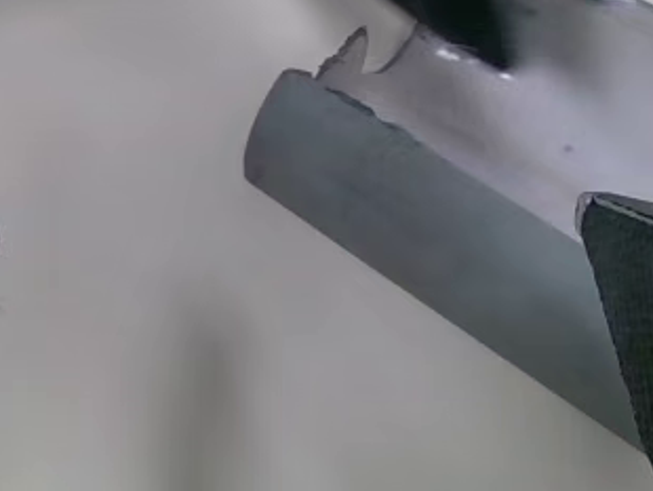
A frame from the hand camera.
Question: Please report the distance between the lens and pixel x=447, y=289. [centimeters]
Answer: 20.6 cm.

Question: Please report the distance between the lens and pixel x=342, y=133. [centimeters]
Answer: 19.7 cm.

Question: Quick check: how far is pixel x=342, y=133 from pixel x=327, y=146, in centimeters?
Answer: 0.6 cm.

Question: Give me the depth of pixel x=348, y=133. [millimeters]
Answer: 195 mm.

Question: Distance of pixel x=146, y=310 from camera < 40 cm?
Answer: Yes.

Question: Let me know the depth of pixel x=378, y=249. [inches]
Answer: 8.3 in.

